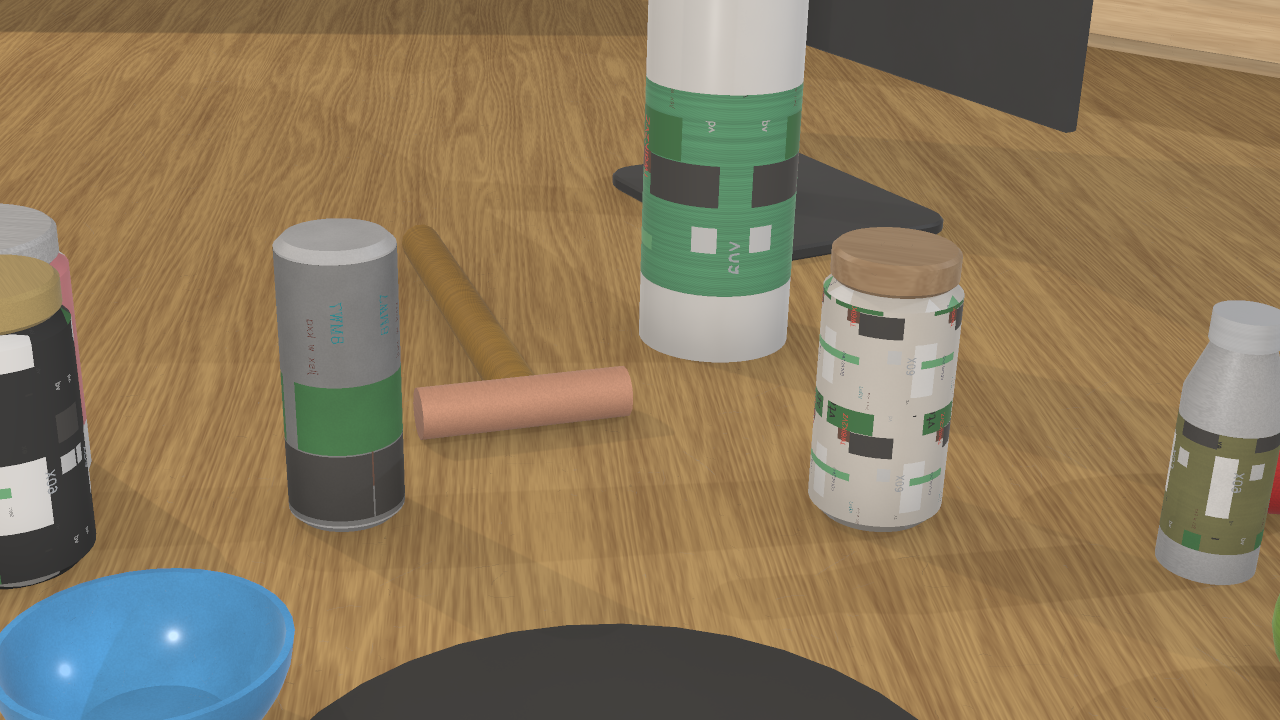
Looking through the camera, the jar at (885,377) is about 71.6 cm away.
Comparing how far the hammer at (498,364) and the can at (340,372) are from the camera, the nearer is the can.
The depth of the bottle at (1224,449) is 69.2 cm.
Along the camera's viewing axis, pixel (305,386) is 70.9 cm out.
